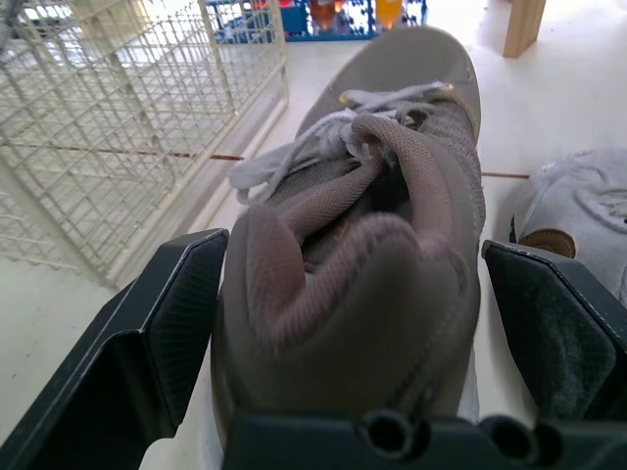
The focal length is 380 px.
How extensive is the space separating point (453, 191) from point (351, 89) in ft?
0.278

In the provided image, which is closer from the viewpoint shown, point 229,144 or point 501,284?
point 501,284

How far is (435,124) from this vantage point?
0.118 m

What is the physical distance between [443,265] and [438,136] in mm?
56

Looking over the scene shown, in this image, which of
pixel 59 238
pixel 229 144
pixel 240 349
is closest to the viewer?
pixel 240 349

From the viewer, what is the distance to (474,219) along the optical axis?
0.085 metres

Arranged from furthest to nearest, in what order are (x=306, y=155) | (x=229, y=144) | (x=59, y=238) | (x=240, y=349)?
1. (x=229, y=144)
2. (x=59, y=238)
3. (x=306, y=155)
4. (x=240, y=349)

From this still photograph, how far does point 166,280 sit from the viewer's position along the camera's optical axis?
68mm

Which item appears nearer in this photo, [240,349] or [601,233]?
[240,349]

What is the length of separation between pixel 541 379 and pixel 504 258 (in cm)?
2.6

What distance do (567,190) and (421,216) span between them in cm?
11.7

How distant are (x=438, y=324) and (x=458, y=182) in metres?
0.035

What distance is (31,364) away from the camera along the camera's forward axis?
0.495ft

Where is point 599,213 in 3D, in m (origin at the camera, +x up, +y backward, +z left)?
(0.008, -0.148, -0.112)

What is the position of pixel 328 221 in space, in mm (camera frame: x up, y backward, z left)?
(3, -87, -4)

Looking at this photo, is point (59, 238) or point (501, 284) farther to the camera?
point (59, 238)

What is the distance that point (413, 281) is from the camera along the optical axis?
0.064 m

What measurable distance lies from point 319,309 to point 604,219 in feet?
0.465

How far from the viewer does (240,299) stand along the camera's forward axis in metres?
0.071

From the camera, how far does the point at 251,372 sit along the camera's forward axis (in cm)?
6.7

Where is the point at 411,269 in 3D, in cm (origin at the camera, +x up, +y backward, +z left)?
(-0.6, -6.3, -1.6)

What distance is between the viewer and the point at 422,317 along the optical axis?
6.5 cm

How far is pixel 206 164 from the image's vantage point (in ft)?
0.758
